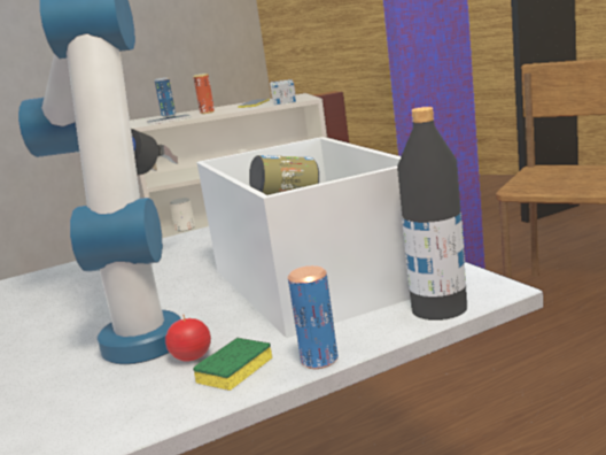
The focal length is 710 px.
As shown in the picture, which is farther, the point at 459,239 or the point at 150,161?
the point at 150,161

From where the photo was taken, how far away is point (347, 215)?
1069 millimetres

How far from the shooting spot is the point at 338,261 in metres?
1.080

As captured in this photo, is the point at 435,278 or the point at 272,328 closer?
the point at 435,278

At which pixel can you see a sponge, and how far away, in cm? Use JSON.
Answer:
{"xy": [232, 363], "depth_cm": 96.5}

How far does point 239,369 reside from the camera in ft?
3.134

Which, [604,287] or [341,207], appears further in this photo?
[604,287]

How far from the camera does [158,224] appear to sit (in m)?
1.107

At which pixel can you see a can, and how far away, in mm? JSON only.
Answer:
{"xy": [282, 174], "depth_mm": 1240}

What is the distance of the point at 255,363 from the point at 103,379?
22.6 cm

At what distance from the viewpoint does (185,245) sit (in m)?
1.619

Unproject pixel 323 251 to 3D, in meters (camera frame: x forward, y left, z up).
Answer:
(1.067, -0.030, -0.035)

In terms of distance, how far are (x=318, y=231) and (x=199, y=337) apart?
0.230 m

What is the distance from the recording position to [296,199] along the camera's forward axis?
103.2 cm

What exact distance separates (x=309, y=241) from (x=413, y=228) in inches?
6.13

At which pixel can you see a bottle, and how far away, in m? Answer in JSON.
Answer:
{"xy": [432, 222], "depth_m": 1.011}

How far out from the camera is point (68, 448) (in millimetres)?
871

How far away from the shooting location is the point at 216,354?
1000mm

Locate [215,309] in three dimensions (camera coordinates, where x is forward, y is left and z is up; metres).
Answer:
(1.226, 0.150, -0.141)

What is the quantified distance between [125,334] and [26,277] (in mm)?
573
